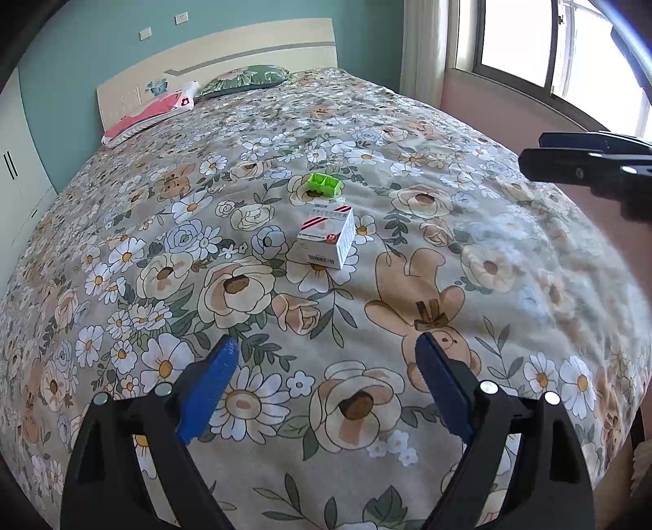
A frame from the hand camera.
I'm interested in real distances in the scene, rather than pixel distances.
The estimated distance from pixel column 151, row 343 to pixel column 329, row 290 is 8.1 in.
The camera is separated from pixel column 151, row 343 by 8.3 in.
The actual distance between pixel column 218, row 316 and pixel column 470, row 263 is close to 11.2 in.
Pixel column 329, row 290 appears at a camera distance of 10.1 in.
The range from the camera to pixel column 413, row 312 is 9.1 in.
The distance between the lens and pixel column 393, row 453 is 5.6 in.
